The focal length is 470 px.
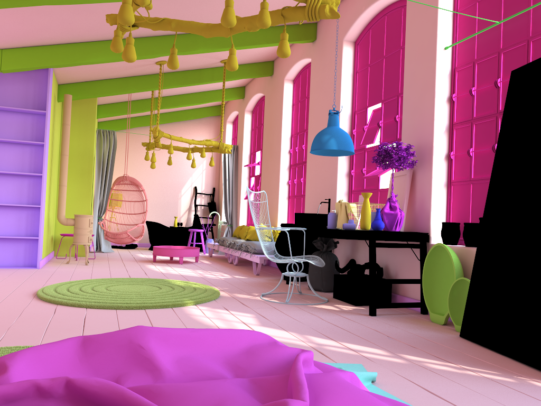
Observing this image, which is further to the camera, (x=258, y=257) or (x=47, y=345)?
(x=258, y=257)

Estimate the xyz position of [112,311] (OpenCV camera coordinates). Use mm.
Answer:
(-1397, 911, 4137)

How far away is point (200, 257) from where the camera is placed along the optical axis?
10369 mm

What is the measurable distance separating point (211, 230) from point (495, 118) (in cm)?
960

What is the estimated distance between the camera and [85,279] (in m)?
5.63

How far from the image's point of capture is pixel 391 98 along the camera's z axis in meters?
5.88

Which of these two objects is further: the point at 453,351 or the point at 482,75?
the point at 482,75

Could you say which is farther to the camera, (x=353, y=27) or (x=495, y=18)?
(x=353, y=27)

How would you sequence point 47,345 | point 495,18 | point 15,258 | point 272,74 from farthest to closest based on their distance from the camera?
point 272,74 > point 15,258 > point 495,18 > point 47,345

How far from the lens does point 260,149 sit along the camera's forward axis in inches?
425

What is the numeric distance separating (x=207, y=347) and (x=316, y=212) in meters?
5.77

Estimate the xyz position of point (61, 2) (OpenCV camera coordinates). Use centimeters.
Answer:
(-203, -199, 455)

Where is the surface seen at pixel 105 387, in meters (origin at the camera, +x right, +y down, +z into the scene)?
(-0.38, 0.41, 1.09)

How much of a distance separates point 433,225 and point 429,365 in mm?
2101

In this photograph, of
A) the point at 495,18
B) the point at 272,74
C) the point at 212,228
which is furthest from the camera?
the point at 212,228

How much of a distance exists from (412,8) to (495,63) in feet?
4.43

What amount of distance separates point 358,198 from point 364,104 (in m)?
1.31

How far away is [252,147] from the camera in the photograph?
11.3 m

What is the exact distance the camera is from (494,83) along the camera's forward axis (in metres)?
4.30

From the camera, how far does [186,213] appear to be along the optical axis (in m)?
13.1

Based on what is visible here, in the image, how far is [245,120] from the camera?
37.4 ft

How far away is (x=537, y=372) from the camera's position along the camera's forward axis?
2890mm

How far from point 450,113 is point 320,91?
2.87 metres
